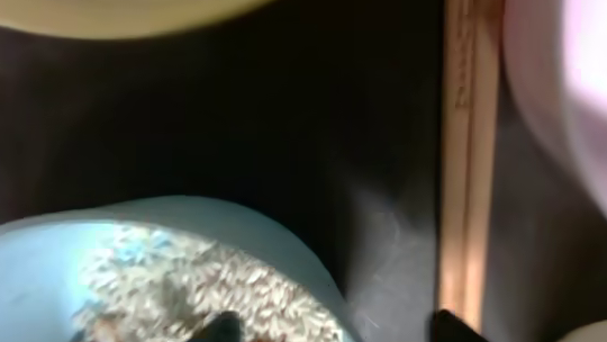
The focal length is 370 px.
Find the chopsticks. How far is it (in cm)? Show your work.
Pixel: (463, 165)
Edges: (440, 162), (492, 164)
Apparent span = √((492 − 440)² + (164 − 162)²) = 52 px
Physical span ≈ 1.6 cm
Depth = focal length × physical span ÷ apparent span = 370 × 1.6 ÷ 52 = 11.4 cm
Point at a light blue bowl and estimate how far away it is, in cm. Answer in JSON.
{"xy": [37, 277], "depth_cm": 10.4}
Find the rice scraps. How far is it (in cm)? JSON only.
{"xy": [195, 295], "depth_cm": 12.2}
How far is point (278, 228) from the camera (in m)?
0.109
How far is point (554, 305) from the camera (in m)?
0.131
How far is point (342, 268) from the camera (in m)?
0.126
